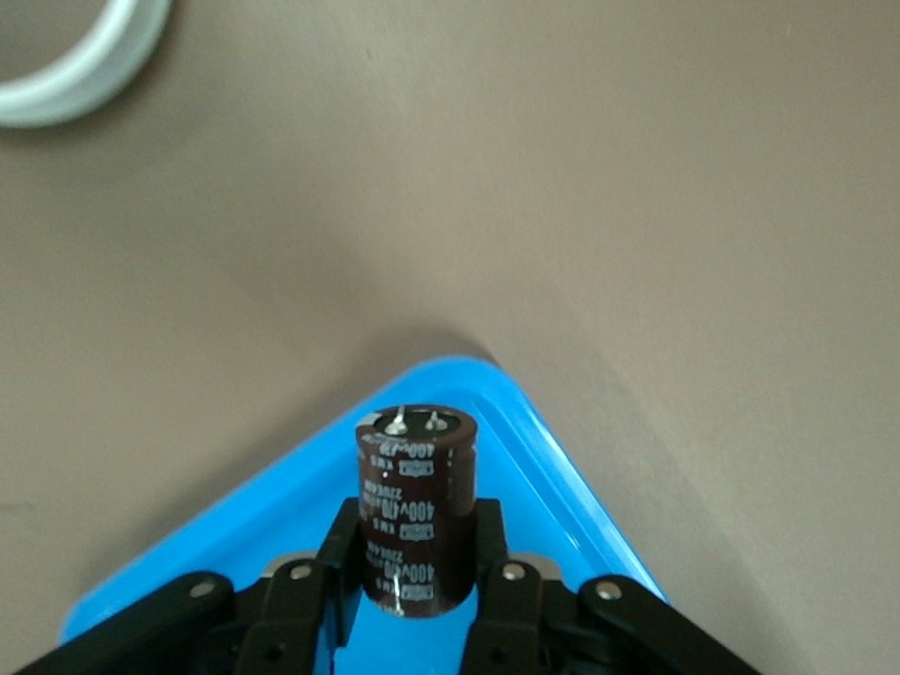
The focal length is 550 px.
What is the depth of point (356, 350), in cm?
27.2
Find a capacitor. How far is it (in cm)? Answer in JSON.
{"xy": [411, 511], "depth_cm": 12.4}
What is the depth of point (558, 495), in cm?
24.6
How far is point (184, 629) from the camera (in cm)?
10.0
